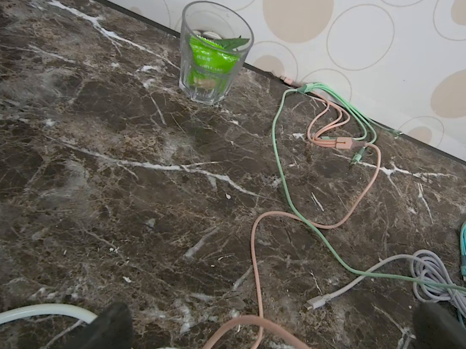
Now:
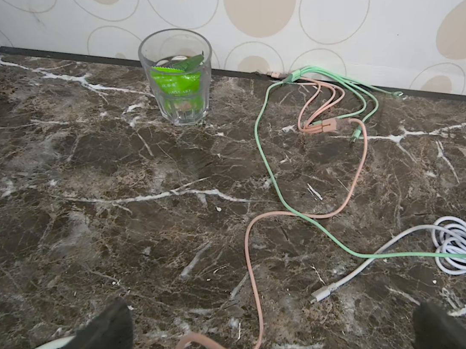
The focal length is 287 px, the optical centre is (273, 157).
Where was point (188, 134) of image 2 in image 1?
[203, 113]
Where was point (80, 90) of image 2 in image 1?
[90, 31]
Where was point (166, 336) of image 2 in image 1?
[165, 316]
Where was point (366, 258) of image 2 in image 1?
[358, 274]
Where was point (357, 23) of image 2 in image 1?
[375, 59]
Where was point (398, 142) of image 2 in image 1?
[389, 175]
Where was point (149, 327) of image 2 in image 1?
[146, 305]
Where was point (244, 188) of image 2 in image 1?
[254, 182]
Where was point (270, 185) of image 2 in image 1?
[279, 185]
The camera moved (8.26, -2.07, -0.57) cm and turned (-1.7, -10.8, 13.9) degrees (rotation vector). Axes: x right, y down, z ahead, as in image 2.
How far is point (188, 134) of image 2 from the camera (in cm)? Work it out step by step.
Same point in image 1: (203, 113)
Lens distortion: small
With the camera's turn undone = (203, 113) rotated by (1.7, 10.8, -13.9) degrees = (249, 117)
Disparity in x = 249 - 188 = 61 px
Pixels from centre = 249 - 273 = -24 px
Depth = (focal length × move right - pixels from centre × move ahead) / disparity = (287 × 8.26 - (-24) × (-0.57)) / 61 = (2370.62 - 13.68) / 61 = 2356.94 / 61 = 38.6 cm
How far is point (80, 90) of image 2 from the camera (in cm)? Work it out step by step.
Same point in image 1: (90, 31)
Lens distortion: small, but non-square pixels can throw off triangulation
Depth ≈ 40.5 cm
